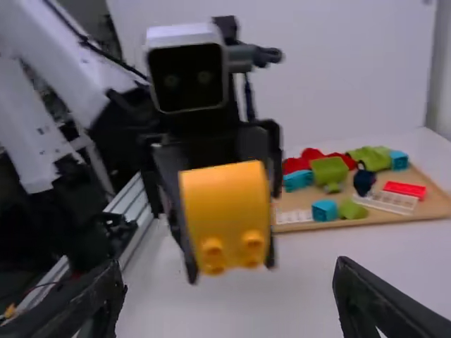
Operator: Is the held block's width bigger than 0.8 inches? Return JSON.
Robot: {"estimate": true}
